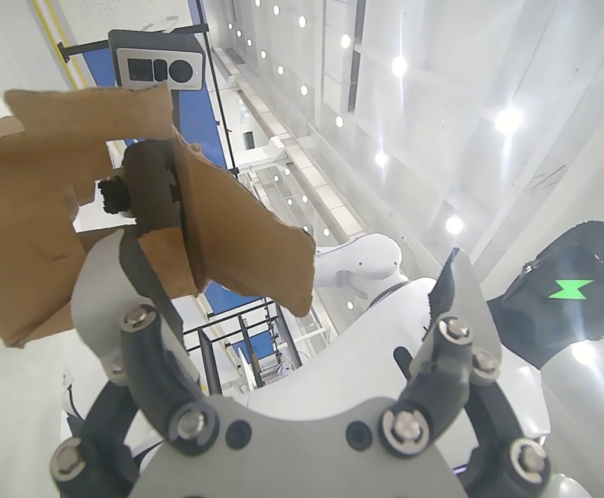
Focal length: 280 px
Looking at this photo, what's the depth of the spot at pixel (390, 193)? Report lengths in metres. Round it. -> Around 5.4 m.
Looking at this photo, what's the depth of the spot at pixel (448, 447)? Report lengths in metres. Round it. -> Around 0.3 m.
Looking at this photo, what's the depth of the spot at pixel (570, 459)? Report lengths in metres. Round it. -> Around 3.5 m.
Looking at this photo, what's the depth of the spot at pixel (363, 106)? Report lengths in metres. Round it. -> Around 5.2 m.
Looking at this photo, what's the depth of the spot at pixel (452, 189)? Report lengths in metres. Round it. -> Around 4.4 m.
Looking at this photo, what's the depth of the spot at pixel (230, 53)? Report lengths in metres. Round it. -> Around 7.1 m.
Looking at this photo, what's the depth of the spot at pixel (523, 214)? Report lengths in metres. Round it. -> Somewhere near 3.7 m.
